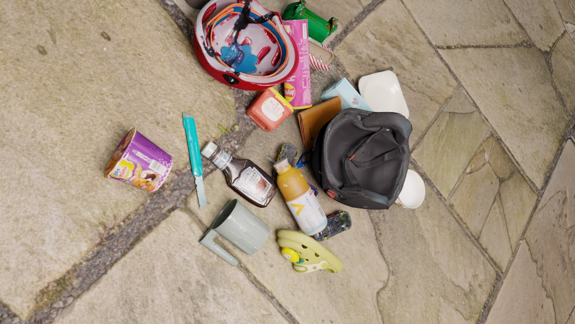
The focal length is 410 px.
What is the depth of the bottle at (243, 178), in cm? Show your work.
Endpoints: (204, 146), (272, 199)
Actual span ≈ 19.8 cm
Apparent span = √((272 - 204)² + (199 - 146)²) = 86 px
Distance from the camera = focal length × actual span / apparent span = 410 × 19.8 / 86 = 94.4 cm
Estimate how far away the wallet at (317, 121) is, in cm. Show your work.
Endpoints: (339, 96), (302, 143)
Actual span ≈ 15.6 cm
Apparent span = √((339 - 302)² + (143 - 96)²) = 60 px
Distance from the camera = focal length × actual span / apparent span = 410 × 15.6 / 60 = 106.6 cm
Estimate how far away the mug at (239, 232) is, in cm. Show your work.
Endpoints: (252, 212), (217, 255)
Actual span ≈ 12.2 cm
Apparent span = √((252 - 217)² + (255 - 212)²) = 55 px
Distance from the camera = focal length × actual span / apparent span = 410 × 12.2 / 55 = 90.9 cm
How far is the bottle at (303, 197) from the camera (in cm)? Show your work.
Endpoints: (280, 159), (318, 233)
Actual span ≈ 19.2 cm
Apparent span = √((318 - 280)² + (233 - 159)²) = 83 px
Distance from the camera = focal length × actual span / apparent span = 410 × 19.2 / 83 = 94.8 cm
